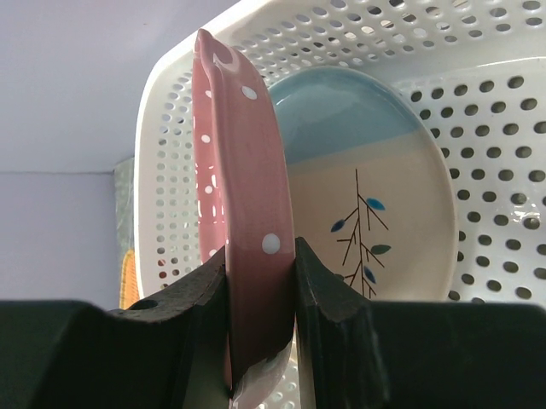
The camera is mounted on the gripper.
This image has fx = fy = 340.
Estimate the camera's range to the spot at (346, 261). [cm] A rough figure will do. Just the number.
21
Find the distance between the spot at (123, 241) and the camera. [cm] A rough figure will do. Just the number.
67
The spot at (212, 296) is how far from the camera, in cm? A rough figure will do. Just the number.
8
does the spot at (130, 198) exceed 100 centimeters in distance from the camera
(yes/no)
no
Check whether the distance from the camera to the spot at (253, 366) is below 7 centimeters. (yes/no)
no
